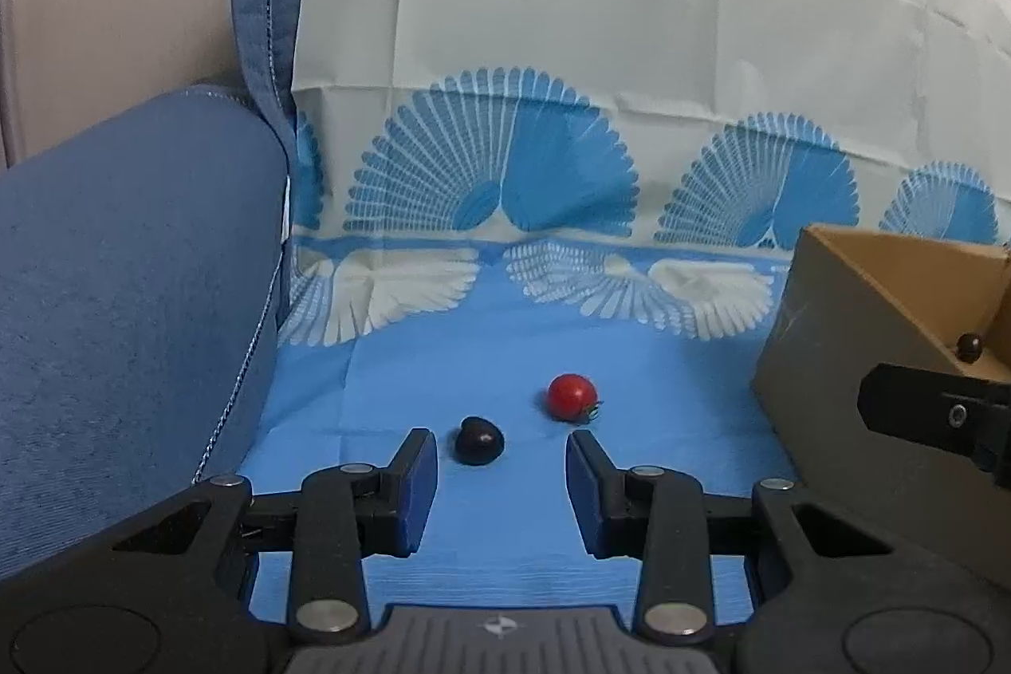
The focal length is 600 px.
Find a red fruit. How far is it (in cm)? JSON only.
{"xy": [572, 395], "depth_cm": 37.9}
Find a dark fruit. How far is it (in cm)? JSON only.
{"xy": [479, 442], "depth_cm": 33.6}
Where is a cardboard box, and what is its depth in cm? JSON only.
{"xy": [864, 297], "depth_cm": 30.1}
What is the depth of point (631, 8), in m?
0.516
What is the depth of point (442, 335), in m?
0.453
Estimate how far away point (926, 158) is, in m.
0.612
